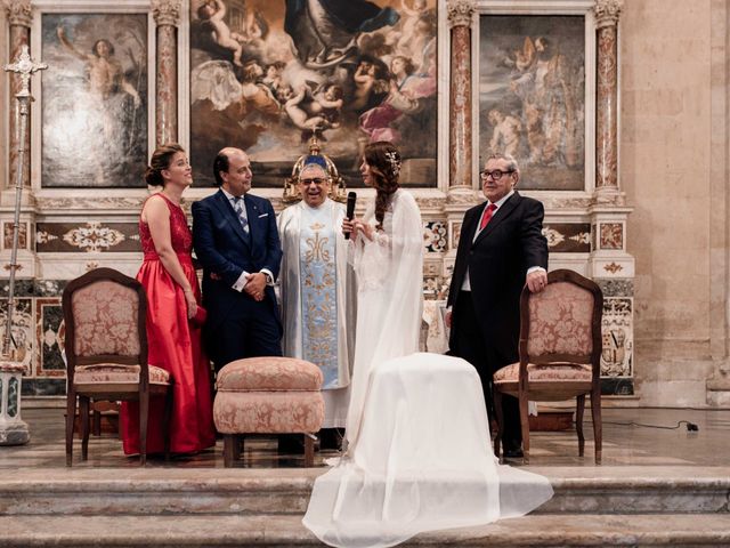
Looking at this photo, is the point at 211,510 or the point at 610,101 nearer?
the point at 211,510

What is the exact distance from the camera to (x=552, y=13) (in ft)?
35.6

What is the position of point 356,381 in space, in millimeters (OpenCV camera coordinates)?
(-43, 542, 5391)

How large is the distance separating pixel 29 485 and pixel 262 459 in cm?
140

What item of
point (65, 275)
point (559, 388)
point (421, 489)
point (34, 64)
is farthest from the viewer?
point (65, 275)

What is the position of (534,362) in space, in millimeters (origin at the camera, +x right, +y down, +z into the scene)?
(915, 477, 5793)

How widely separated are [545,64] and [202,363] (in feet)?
19.5

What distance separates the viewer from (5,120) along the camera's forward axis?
1080cm

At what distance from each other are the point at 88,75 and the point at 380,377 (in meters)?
6.85

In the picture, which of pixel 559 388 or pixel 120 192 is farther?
pixel 120 192

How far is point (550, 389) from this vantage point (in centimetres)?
580

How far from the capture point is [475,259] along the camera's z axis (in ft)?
20.1

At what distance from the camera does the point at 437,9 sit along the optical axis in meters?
10.9

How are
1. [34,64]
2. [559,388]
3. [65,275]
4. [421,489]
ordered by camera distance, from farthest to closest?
[65,275]
[34,64]
[559,388]
[421,489]

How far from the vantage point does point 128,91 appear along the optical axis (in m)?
10.8

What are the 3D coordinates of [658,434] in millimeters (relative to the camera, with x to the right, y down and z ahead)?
(2116, 1154, 7727)

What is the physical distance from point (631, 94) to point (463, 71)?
175 centimetres

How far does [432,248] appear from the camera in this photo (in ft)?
35.2

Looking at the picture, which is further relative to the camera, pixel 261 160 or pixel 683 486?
pixel 261 160

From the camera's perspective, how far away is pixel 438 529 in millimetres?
4551

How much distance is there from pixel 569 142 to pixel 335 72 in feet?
8.06

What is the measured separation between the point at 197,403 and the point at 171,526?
1561 mm

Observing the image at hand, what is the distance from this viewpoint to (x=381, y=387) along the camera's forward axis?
5.05m
